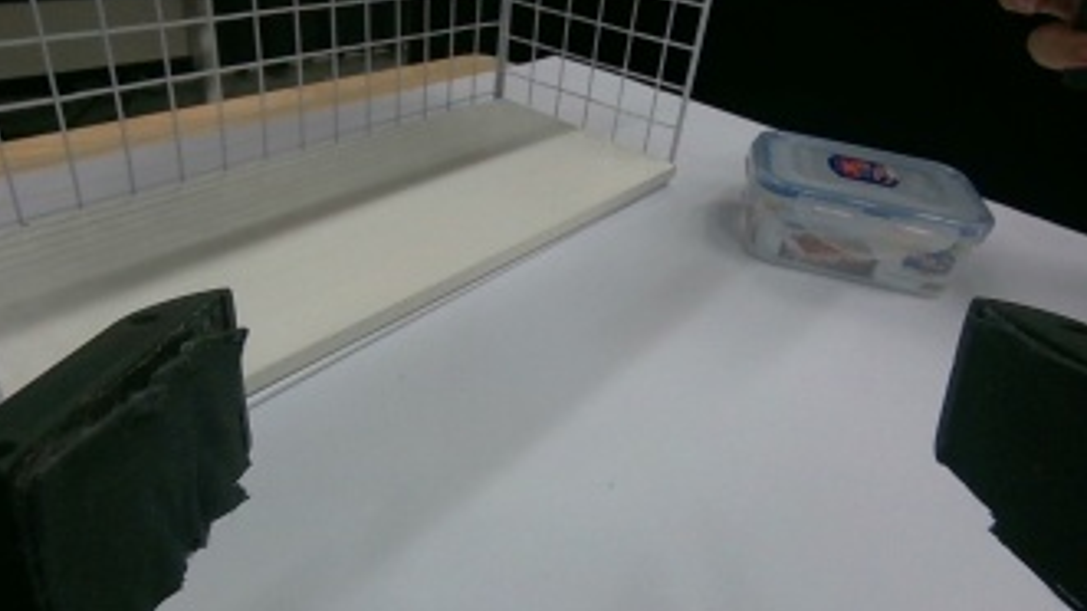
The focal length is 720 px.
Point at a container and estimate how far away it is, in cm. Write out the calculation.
Pixel: (868, 208)
Endpoints: (743, 188), (983, 242)
Apparent size = √((983 − 743)² + (242 − 188)²) = 246 px
Real size ≈ 12.4 cm
Depth = focal length × real size ÷ apparent size = 720 × 12.4 ÷ 246 = 36.3 cm
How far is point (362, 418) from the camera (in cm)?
26.7
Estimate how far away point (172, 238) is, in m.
0.330
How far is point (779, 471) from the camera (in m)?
0.269
